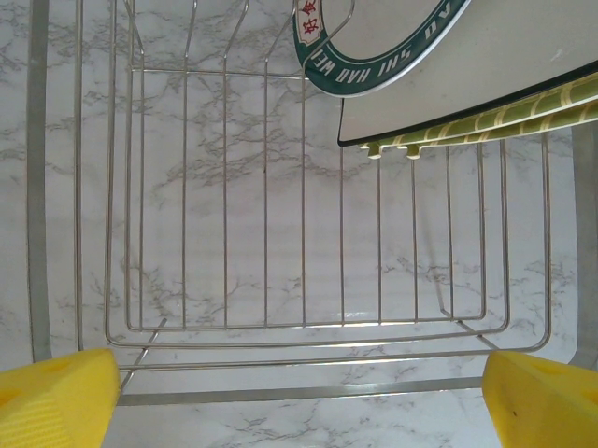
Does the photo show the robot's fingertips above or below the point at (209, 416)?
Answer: above
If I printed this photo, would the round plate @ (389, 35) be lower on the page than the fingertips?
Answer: no
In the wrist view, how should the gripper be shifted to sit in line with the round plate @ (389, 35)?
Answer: right 5.4 cm; up 8.6 cm
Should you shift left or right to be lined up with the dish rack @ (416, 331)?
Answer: right
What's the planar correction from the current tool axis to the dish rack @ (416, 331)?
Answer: right 9.9 cm; down 14.3 cm
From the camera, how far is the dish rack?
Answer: 31.8 cm
